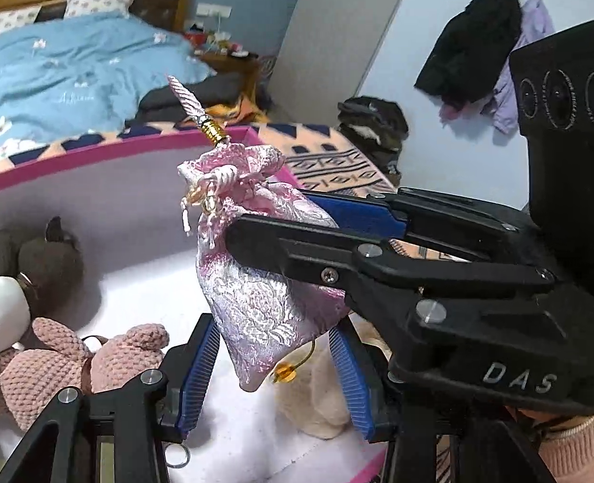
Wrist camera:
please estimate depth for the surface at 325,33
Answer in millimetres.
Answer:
1626 millimetres.
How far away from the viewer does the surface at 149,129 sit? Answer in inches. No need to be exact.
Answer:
14 inches.
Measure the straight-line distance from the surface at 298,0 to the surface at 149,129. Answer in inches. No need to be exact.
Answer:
84 inches.
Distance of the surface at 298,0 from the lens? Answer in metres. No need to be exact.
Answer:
1.67 metres.
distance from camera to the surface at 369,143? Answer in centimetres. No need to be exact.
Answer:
142 centimetres.
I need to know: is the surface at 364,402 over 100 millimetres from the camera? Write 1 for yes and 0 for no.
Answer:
0
